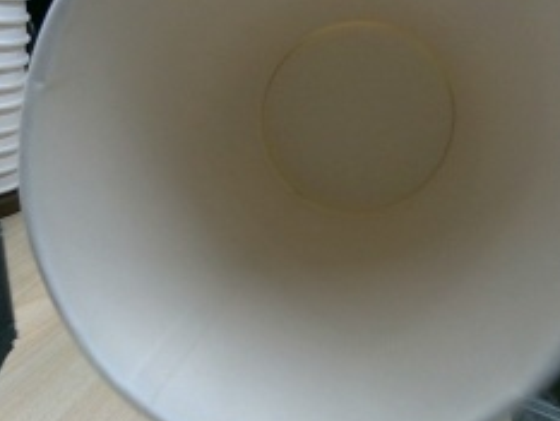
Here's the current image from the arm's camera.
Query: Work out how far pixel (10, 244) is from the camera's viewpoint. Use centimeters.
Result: About 30.6 cm.
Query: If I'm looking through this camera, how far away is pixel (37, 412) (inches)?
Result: About 8.4 in.
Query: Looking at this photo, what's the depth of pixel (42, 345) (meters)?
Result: About 0.244 m.
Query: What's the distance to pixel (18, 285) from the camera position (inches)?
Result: About 10.9 in.
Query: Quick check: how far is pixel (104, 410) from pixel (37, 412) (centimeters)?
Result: About 2.8 cm.
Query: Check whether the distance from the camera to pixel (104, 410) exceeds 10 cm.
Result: Yes.
